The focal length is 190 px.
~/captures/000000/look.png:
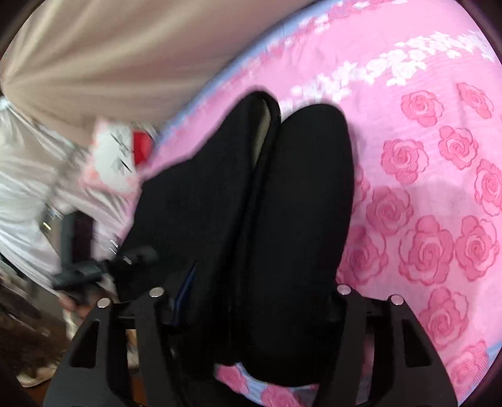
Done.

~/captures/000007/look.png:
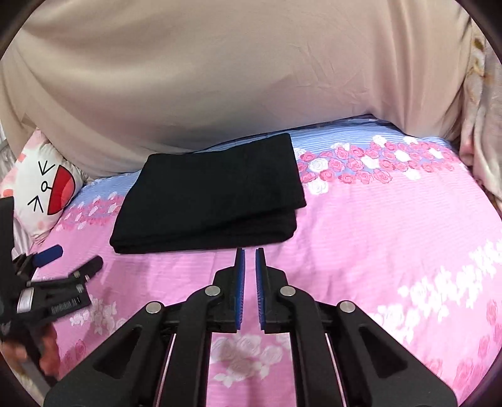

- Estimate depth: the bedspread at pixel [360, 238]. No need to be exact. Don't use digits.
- Two hundred one millimetres.
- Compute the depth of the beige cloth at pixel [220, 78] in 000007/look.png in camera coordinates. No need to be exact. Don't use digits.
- Two hundred forty-five millimetres.
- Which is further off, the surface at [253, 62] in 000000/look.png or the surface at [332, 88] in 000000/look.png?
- The surface at [253, 62] in 000000/look.png.
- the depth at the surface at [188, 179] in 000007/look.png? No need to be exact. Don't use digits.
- Two hundred seventy-one millimetres.
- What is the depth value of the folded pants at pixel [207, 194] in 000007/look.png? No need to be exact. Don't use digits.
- Two hundred thirty-nine millimetres.
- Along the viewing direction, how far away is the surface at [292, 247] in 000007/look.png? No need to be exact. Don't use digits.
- Two hundred sixteen millimetres.
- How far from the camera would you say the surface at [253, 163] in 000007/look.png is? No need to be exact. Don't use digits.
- Two hundred fifty-seven millimetres.
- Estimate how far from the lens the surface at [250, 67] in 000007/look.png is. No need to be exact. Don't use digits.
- Two hundred thirty-two millimetres.
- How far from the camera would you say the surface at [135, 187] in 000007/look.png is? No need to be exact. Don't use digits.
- Two hundred eighty-six millimetres.
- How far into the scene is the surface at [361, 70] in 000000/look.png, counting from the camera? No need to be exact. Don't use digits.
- One hundred twenty-nine millimetres.
